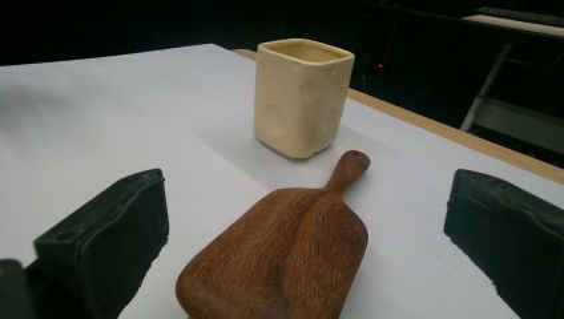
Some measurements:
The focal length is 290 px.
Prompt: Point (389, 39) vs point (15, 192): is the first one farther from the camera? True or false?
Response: True

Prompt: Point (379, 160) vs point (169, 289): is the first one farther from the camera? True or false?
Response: True

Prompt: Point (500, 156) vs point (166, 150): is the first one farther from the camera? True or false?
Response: True

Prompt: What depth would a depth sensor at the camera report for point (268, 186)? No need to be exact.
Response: 28 cm from the camera.

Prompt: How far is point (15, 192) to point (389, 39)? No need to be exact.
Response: That's roughly 202 cm.

